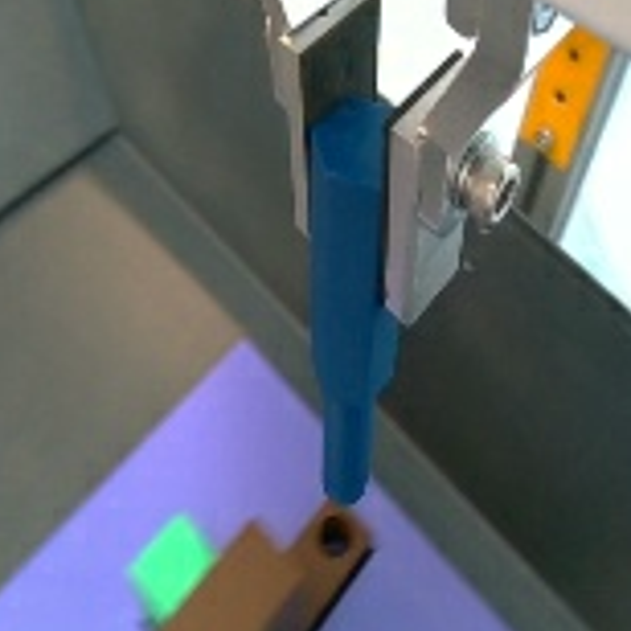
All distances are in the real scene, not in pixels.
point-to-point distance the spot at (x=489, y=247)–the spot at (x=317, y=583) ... 17.0 cm
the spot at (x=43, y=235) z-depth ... 51.2 cm
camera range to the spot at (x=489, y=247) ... 36.3 cm
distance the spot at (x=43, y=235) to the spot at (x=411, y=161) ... 46.1 cm
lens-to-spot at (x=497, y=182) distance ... 10.9 cm
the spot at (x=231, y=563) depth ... 26.2 cm
